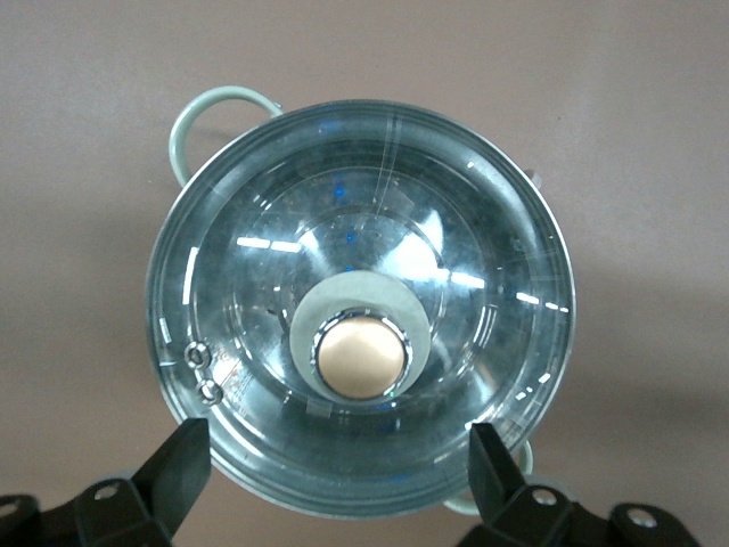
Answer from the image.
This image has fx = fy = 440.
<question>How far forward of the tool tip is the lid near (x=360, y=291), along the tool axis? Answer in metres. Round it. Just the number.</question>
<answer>0.05</answer>
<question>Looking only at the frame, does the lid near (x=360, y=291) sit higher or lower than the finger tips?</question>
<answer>higher</answer>
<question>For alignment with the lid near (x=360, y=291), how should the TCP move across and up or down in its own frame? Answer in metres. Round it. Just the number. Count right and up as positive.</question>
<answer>0.01, 0.05</answer>
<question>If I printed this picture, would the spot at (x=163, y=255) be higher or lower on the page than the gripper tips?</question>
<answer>higher</answer>
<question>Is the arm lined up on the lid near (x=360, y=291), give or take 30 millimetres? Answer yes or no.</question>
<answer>no</answer>
